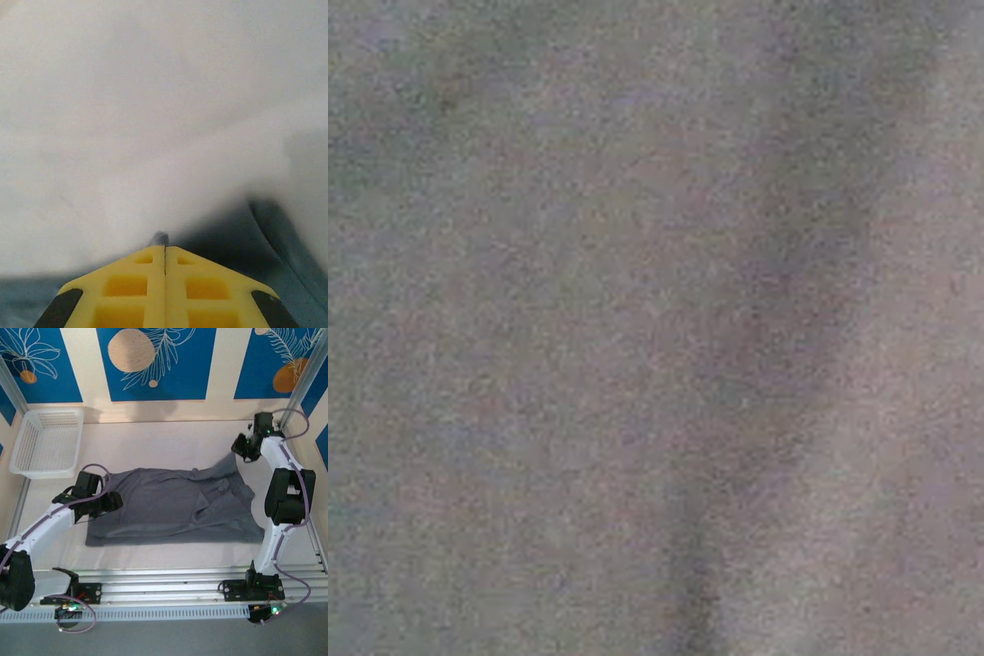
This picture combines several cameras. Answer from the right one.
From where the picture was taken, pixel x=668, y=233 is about 17.5 centimetres away.
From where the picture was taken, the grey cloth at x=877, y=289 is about 18.3 centimetres away.
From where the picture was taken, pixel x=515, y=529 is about 16.9 centimetres away.
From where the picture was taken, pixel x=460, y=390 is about 16.7 centimetres away.
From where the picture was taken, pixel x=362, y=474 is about 16.4 centimetres away.
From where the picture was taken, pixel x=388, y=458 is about 16.5 centimetres away.
